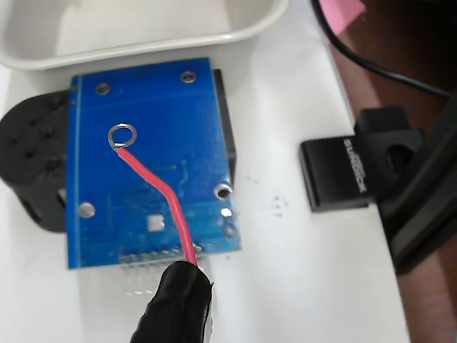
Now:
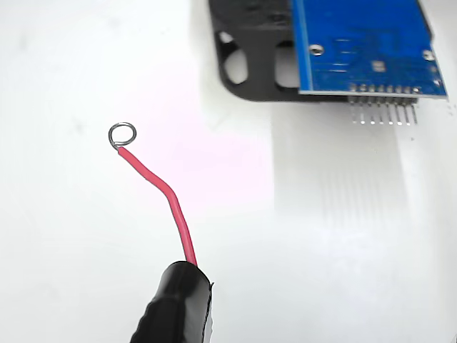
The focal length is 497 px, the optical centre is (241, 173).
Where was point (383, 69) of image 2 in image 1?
[161, 226]
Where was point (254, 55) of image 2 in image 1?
[41, 203]
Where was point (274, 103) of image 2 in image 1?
hidden
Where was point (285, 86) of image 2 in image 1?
hidden
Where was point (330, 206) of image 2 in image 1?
out of view
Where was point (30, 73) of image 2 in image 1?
out of view
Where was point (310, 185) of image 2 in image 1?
[119, 329]
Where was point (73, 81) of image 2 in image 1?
out of view
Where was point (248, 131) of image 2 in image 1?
[57, 271]
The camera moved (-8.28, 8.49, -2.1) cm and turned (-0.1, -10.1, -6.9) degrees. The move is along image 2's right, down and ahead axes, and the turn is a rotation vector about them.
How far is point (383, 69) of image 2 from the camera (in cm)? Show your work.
Same point in image 1: (161, 226)
Lens distortion: too large to triangulate
Estimated depth ~ 27.1 cm
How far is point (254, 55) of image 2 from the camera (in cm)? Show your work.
Same point in image 1: (41, 203)
Lens distortion: too large to triangulate
Estimated depth ~ 32.1 cm
